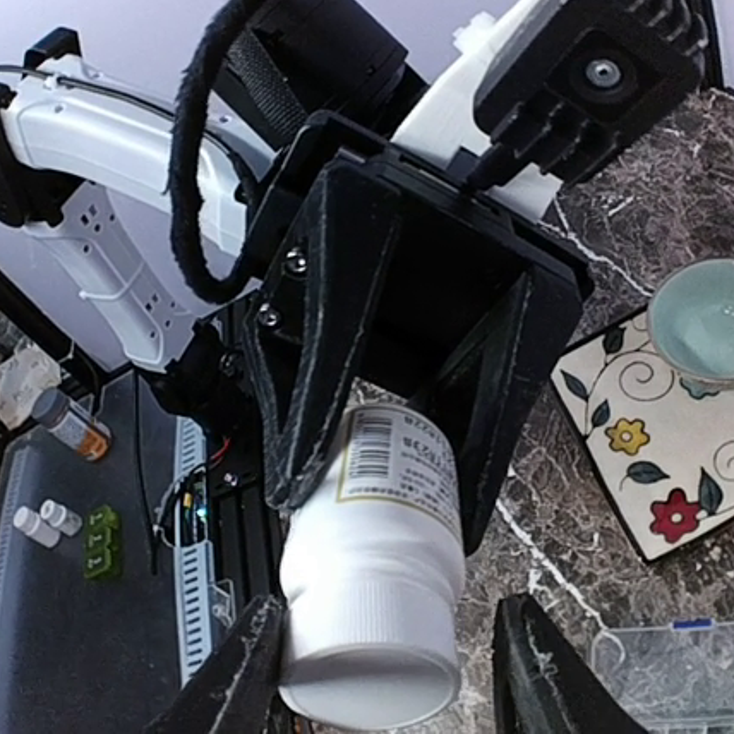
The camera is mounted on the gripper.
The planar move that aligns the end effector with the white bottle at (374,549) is 0.3 centimeters left and 1.8 centimeters up.
